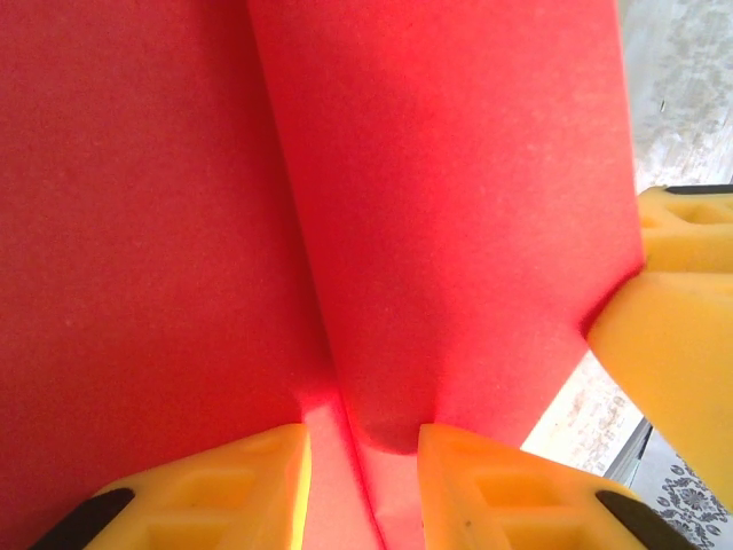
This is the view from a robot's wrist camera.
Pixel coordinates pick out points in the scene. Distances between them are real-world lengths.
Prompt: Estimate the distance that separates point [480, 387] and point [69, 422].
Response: Looks like 72 mm.

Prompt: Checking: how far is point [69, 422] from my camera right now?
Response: Estimated at 62 mm.

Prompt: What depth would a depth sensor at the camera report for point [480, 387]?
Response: The depth is 93 mm.

